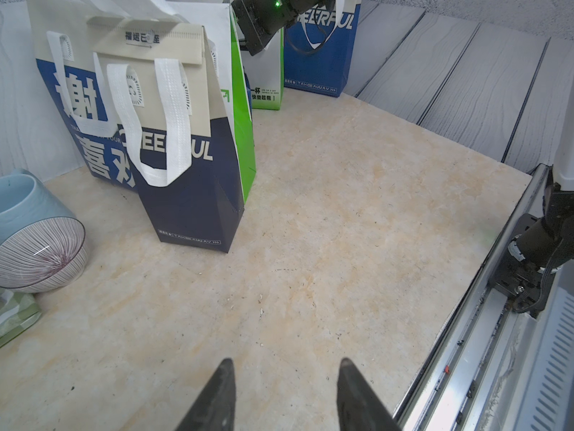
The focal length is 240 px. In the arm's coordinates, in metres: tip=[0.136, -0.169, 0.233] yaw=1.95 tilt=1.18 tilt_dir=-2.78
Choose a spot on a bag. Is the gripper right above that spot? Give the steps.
Bag: at (147, 101)
Spot straight below the gripper: (272, 417)
Error right in the picture ≈ -0.134 m
Error up in the picture ≈ 0.230 m
Picture right, in the arm's axes = (cos(yaw), sin(yaw)) = (cos(1.95), sin(1.95)) = (-0.370, 0.929)
Picture up, in the arm's axes = (-sin(yaw), cos(yaw)) = (-0.929, -0.370)
Move = error right · picture right + error up · picture up = -0.134 · (-0.370, 0.929) + 0.230 · (-0.929, -0.370) = (-0.164, -0.210) m
Goal = tip + move = (0.136, -0.169) + (-0.164, -0.210) = (-0.028, -0.379) m
Length of the move = √((-0.164)² + (-0.210)²) = 0.266 m
Lined up (within 0.02 m)? 0.266 ≥ 0.02, so no
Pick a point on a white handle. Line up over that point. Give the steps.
White handle: at (167, 66)
Spot straight below the gripper: (272, 417)
Error right in the picture ≈ -0.101 m
Error up in the picture ≈ 0.221 m
Picture right, in the arm's axes = (cos(yaw), sin(yaw)) = (cos(1.95), sin(1.95)) = (-0.370, 0.929)
Picture up, in the arm's axes = (-sin(yaw), cos(yaw)) = (-0.929, -0.370)
Move = error right · picture right + error up · picture up = -0.101 · (-0.370, 0.929) + 0.221 · (-0.929, -0.370) = (-0.168, -0.176) m
Goal = tip + move = (0.136, -0.169) + (-0.168, -0.176) = (-0.032, -0.345) m
Length of the move = √((-0.168)² + (-0.176)²) = 0.243 m
Already lined up (within 0.02 m)? 0.243 ≥ 0.02, so no
